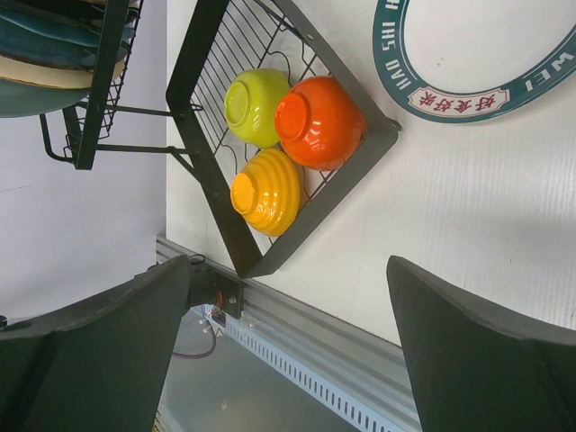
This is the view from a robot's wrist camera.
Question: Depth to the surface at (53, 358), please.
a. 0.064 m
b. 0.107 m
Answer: a

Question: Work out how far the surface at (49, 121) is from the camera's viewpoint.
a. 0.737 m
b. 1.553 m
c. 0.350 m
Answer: a

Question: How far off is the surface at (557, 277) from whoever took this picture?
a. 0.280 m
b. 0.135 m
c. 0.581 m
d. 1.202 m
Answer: a

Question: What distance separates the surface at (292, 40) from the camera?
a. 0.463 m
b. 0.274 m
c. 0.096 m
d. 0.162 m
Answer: a

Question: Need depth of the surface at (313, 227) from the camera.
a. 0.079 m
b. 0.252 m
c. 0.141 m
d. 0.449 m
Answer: d

